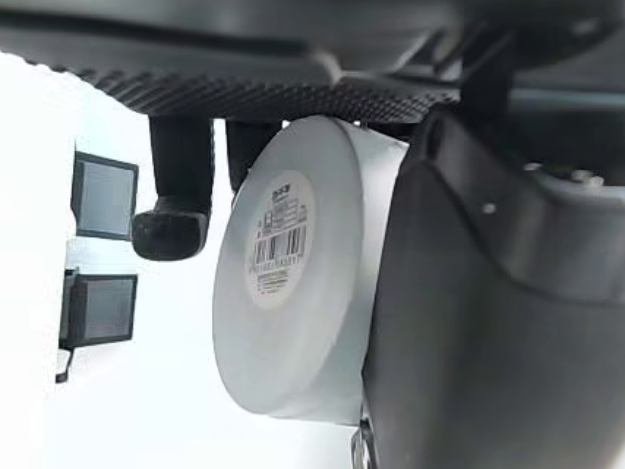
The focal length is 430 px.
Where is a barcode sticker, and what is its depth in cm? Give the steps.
Pixel: (278, 246)
Opposite edges: (267, 308), (294, 172)
Size in the image = √((294 - 267)² + (308 - 172)²) = 139 px
Physical size ≈ 3.0 cm
Depth = focal length × physical size / size in the image = 430 × 3.0 / 139 = 9.3 cm
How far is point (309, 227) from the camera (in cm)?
8.3
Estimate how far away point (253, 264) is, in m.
0.10
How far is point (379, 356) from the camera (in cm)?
6.7
